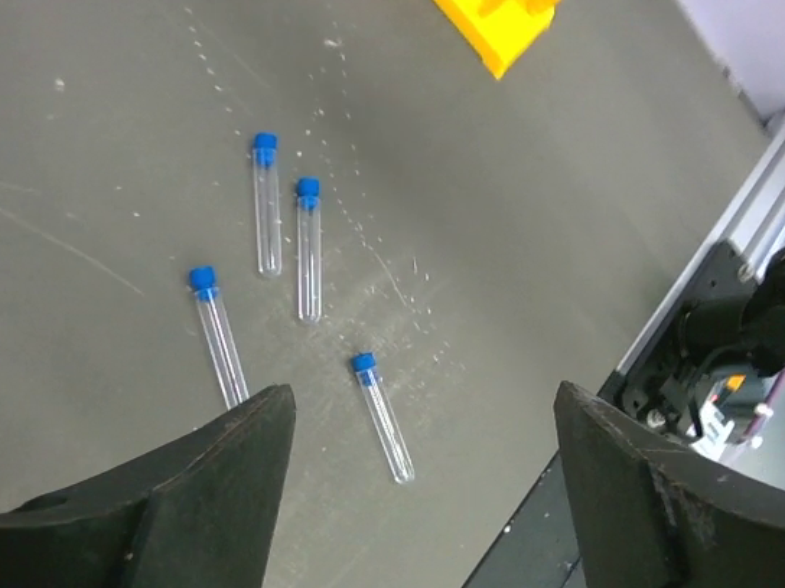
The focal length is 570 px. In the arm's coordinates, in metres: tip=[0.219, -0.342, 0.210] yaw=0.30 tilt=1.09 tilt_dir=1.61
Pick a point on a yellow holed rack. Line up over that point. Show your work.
Yellow holed rack: at (500, 15)
Where the gripper would land: (280, 409)
Offset right in the image: about 0.146 m
Offset up in the image: about 0.287 m
Image right, in the arm's axes = (cos(yaw), sin(yaw)) = (cos(0.30), sin(0.30)) = (0.955, 0.296)
Image up, in the arm's axes = (-sin(yaw), cos(yaw)) = (-0.296, 0.955)
Move = offset right * image right + offset up * image up = 0.146 * (0.955, 0.296) + 0.287 * (-0.296, 0.955) = (0.054, 0.317) m
Goal = tip + move = (0.219, -0.342) + (0.054, 0.317) = (0.273, -0.025) m
Distance to move = sqrt(0.054^2 + 0.317^2) = 0.322 m
Lined up already (within 0.02 m)? 0.322 >= 0.02, so no
